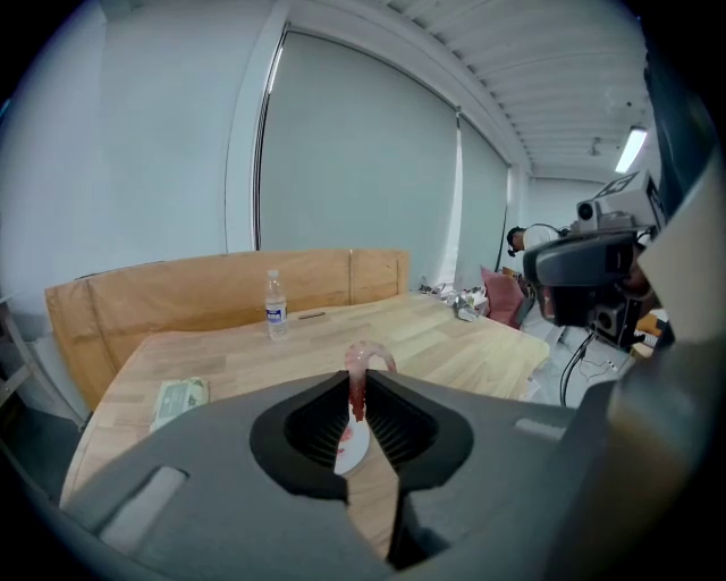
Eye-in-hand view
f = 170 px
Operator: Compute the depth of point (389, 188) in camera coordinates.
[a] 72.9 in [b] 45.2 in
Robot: [b] 45.2 in
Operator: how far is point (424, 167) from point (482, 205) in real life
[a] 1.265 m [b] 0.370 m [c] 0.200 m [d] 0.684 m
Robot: [a] 1.265 m
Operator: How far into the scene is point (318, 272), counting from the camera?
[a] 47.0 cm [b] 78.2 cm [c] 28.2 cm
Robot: [b] 78.2 cm
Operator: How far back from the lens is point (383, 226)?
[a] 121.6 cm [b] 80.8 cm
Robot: [a] 121.6 cm
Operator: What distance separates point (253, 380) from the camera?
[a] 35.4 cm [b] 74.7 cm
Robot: [a] 35.4 cm
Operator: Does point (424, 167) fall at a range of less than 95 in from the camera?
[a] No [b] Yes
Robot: [b] Yes
